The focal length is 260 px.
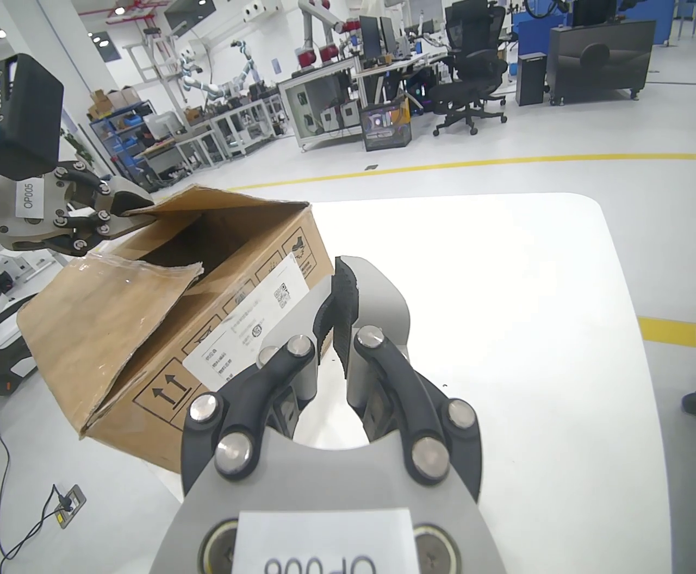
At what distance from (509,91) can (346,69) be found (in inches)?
83.59

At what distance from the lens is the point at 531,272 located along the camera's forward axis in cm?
32.7

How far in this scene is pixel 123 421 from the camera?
5.97 inches

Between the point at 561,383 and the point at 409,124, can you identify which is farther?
the point at 409,124

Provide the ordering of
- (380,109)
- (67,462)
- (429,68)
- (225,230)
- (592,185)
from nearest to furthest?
(225,230) → (67,462) → (592,185) → (380,109) → (429,68)

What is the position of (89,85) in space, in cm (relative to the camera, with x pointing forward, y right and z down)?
(374.9, -400.5, -311.1)

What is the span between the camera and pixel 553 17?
2.604 meters

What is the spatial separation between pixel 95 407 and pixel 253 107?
570.3 cm

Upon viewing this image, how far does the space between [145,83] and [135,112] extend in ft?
3.288

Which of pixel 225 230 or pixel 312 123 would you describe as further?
pixel 312 123

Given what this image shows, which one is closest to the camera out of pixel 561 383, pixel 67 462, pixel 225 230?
pixel 561 383

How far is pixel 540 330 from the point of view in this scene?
0.268 metres

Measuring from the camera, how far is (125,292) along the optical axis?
8.44 inches

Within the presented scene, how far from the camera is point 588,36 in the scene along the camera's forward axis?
202.6 cm

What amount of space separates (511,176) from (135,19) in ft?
24.795

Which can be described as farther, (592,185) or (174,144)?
(174,144)

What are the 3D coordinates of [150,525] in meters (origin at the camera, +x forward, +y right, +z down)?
(0.738, -0.585, 0.754)

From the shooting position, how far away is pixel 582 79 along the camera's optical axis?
2.254 m

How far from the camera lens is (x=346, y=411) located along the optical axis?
26.4cm

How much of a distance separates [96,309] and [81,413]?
0.109 metres

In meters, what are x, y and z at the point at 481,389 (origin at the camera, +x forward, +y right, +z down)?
(0.243, 0.133, 0.104)

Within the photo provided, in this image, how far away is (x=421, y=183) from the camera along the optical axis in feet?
6.355

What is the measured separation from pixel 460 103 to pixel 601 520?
318.2 cm
